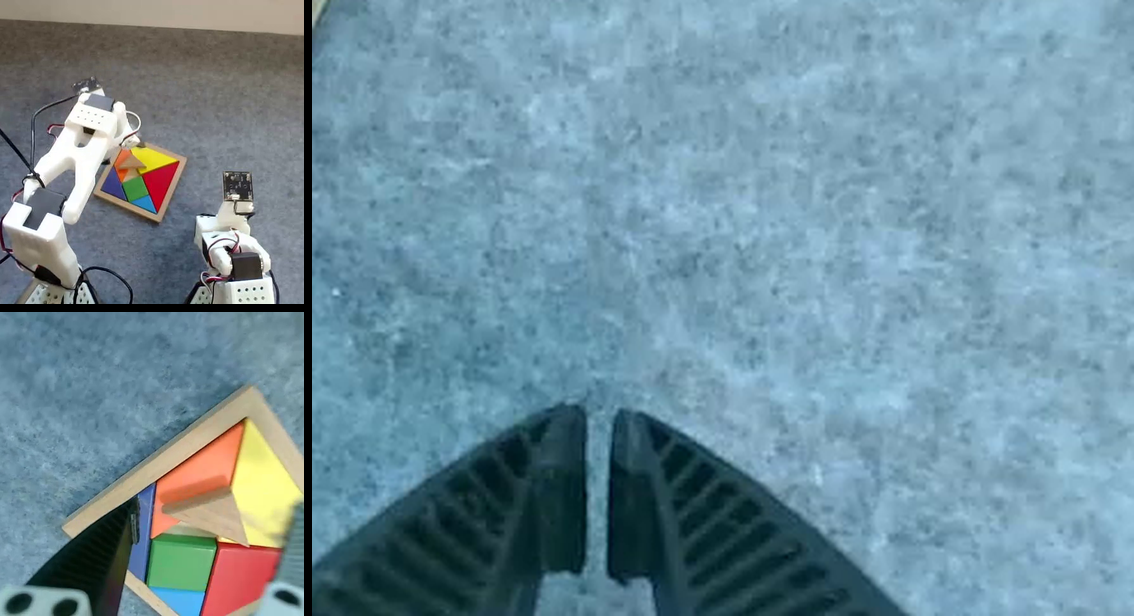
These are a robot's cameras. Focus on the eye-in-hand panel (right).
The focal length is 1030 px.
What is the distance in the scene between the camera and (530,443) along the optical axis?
0.118m

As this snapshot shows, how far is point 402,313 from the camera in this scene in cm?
13.9

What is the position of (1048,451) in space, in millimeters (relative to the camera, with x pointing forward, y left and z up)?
(139, -42, -18)

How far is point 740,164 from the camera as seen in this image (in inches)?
5.54

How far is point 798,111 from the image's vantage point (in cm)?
14.1

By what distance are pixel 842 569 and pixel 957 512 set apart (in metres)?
0.043

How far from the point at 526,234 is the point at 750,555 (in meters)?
0.059

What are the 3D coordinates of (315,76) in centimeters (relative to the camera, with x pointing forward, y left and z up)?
(14.1, 5.8, 3.3)

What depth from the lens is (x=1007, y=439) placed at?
0.139m

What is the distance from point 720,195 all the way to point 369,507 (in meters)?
0.063

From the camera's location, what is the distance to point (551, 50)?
0.465ft

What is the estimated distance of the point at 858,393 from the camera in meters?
0.139

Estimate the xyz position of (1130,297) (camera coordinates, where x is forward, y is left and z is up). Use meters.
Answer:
(0.140, -0.053, 0.002)

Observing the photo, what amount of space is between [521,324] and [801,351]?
3.8 centimetres

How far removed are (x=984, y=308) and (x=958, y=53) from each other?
0.114 ft

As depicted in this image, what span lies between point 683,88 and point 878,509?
6.2 centimetres

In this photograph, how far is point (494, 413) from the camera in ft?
0.453

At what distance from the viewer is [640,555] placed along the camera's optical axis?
11.5cm
